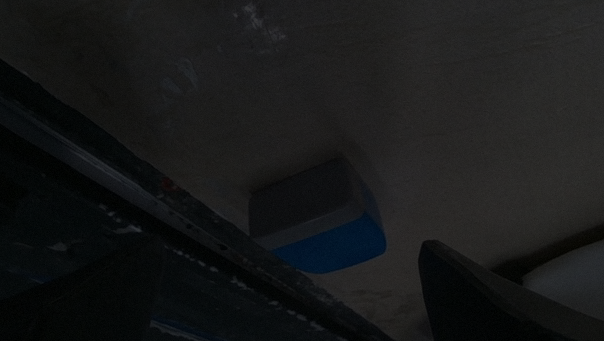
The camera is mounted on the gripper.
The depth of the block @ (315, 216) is 15.7 cm.
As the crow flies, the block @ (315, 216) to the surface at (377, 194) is 4.1 cm.
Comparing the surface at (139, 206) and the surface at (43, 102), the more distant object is the surface at (139, 206).
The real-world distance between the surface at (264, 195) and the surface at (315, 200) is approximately 2.3 cm.
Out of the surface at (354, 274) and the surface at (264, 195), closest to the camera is the surface at (264, 195).
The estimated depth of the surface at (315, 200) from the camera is 16.0 cm.
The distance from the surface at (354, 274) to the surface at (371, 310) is 6.4 cm.
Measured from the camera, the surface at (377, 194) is 18.7 cm away.
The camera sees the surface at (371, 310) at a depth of 29.9 cm.
